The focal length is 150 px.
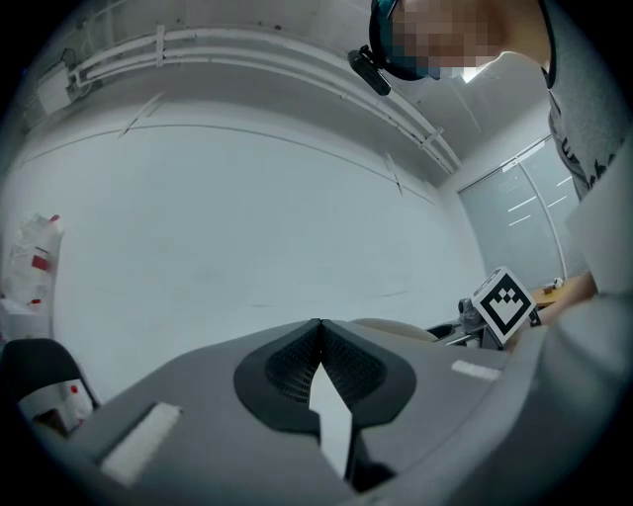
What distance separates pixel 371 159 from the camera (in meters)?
1.300

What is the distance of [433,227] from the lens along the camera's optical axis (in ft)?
4.812

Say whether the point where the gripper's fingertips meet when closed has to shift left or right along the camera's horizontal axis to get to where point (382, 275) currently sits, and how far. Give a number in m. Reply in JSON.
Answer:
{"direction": "right", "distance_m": 0.400}

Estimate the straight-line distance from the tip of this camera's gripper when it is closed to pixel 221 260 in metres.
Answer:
0.591

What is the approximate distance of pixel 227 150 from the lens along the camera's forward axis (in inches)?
26.84

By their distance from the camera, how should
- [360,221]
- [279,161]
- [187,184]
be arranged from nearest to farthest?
1. [187,184]
2. [279,161]
3. [360,221]

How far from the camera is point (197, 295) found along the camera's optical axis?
1.528 feet

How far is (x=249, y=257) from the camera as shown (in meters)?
0.599

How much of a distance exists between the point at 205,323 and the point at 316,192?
2.804ft

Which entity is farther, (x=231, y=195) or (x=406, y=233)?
(x=406, y=233)

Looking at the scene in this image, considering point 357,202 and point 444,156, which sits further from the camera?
point 444,156

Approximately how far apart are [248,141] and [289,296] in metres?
0.939

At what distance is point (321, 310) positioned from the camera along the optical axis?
2.187 ft

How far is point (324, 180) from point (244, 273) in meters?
0.734

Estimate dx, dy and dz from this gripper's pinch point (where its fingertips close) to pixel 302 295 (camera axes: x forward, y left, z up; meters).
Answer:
(0.538, 0.078, -0.148)

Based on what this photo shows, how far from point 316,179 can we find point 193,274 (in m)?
0.825

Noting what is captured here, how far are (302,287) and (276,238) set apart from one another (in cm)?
25.2

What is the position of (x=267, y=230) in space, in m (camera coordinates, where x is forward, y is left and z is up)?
(0.665, 0.232, 0.094)

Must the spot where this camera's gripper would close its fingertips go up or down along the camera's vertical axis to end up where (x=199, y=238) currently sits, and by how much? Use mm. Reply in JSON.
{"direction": "up", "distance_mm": 105}

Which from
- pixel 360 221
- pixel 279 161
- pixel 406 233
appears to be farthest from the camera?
pixel 406 233

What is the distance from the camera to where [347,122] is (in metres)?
1.410

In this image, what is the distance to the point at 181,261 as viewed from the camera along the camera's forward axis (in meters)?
0.469

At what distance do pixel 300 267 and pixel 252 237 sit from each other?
25.3 centimetres

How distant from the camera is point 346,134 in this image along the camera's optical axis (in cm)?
127.7

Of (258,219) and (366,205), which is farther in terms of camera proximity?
(366,205)

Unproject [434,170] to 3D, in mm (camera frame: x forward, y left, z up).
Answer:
(2011, -2026, 1403)

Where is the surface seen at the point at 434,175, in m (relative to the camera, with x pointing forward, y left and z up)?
(2.059, -2.049, 1.332)
